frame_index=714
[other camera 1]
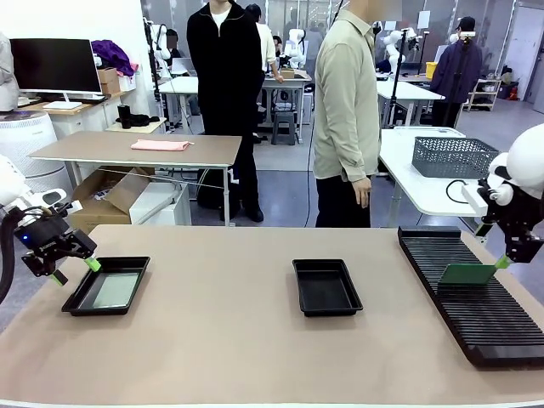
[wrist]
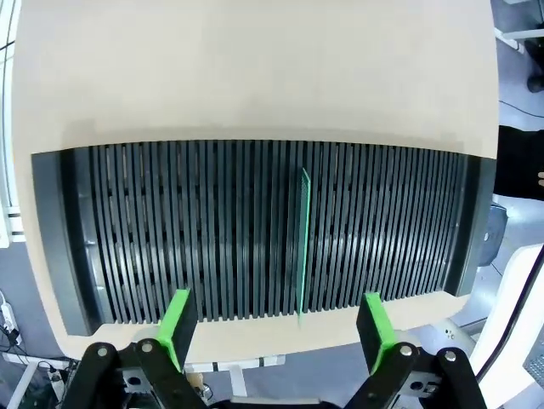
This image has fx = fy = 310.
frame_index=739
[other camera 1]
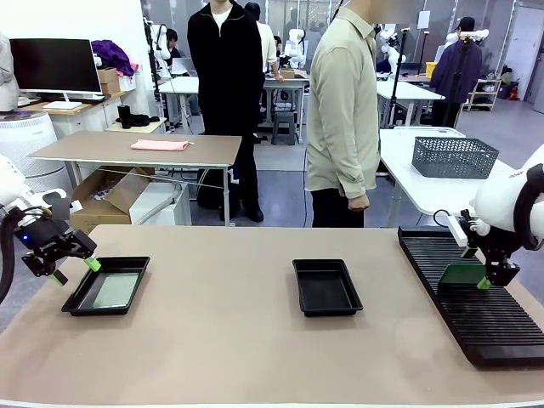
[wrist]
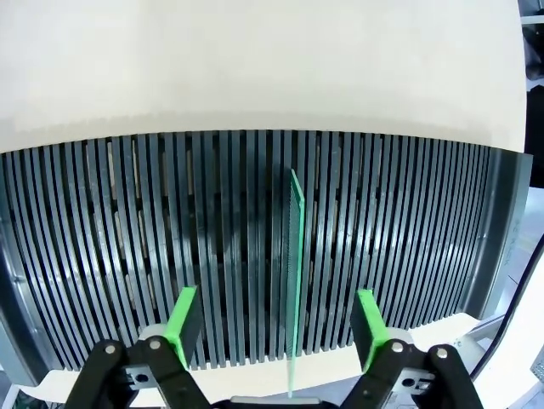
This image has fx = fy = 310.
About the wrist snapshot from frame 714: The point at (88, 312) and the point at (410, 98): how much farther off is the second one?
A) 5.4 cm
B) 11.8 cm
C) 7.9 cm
A)
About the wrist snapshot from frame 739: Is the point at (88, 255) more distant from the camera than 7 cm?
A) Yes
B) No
A)
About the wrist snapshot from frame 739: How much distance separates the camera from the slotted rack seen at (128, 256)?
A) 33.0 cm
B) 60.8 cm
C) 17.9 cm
C)
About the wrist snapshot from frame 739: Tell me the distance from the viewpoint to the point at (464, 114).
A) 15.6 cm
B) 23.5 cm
B)
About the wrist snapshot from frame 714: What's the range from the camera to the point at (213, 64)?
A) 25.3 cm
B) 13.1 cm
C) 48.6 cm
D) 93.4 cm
A)
